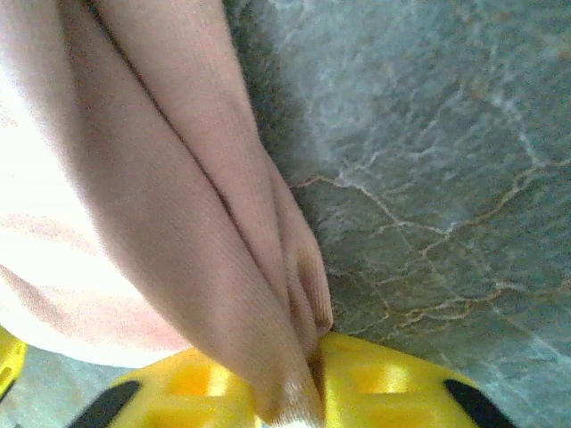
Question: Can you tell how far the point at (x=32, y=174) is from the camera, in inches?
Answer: 3.5

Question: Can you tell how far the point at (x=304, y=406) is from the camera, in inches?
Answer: 2.8

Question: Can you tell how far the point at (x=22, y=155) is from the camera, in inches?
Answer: 3.4

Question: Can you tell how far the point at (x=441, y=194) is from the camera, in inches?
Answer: 2.2

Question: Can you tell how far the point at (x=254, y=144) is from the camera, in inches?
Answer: 2.4

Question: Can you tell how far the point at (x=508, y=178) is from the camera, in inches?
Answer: 2.0

